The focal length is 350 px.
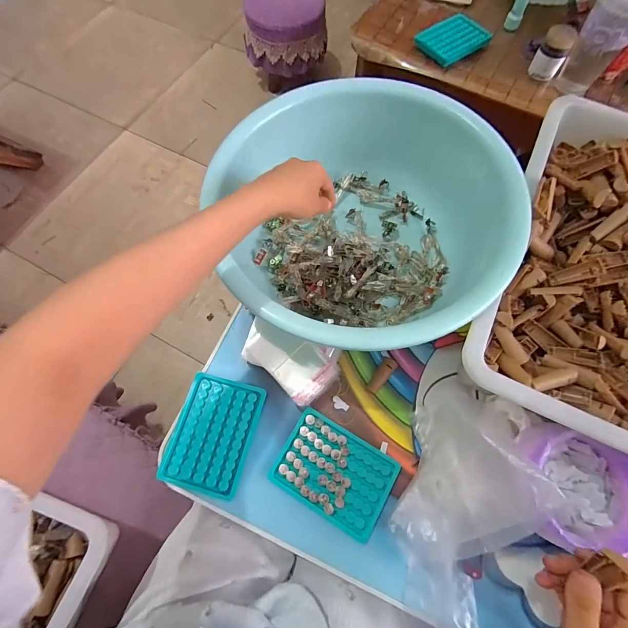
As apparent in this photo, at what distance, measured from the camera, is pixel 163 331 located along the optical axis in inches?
39.72

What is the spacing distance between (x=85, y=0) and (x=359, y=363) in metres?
2.085

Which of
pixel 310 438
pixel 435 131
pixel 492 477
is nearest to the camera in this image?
pixel 492 477

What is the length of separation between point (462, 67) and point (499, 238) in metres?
0.506

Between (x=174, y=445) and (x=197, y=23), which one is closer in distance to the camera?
(x=174, y=445)

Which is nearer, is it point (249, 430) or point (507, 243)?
point (507, 243)

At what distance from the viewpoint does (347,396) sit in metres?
0.443

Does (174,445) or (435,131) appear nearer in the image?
(174,445)

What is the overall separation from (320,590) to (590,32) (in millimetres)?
916

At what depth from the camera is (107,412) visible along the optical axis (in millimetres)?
559

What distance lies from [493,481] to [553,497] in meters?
0.053

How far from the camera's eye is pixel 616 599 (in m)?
0.241

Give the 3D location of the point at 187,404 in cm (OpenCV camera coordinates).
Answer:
(-16.1, 11.5, 43.7)

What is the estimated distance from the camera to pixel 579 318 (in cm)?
40.3

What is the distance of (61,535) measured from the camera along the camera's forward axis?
17.02 inches

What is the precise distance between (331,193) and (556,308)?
0.289 m

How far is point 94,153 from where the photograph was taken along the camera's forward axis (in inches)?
52.42

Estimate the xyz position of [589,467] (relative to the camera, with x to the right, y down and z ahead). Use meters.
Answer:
(0.293, 0.163, 0.368)

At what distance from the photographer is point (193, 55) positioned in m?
1.528

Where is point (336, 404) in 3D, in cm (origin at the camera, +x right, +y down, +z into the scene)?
(2.8, 11.4, 43.9)

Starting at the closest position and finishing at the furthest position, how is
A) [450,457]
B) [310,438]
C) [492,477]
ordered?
[492,477], [450,457], [310,438]

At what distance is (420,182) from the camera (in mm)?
509

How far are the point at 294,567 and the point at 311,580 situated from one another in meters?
0.033
